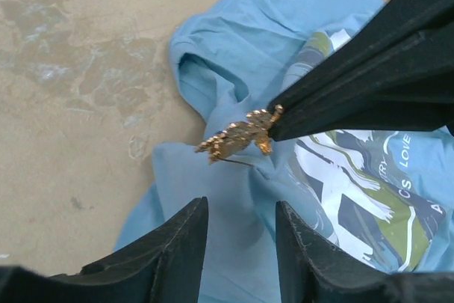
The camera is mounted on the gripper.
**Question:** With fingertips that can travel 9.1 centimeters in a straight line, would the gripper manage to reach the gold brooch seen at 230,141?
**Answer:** Yes

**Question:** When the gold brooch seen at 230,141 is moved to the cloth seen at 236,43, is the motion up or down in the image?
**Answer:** up

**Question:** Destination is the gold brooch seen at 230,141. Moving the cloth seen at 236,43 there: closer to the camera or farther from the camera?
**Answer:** closer

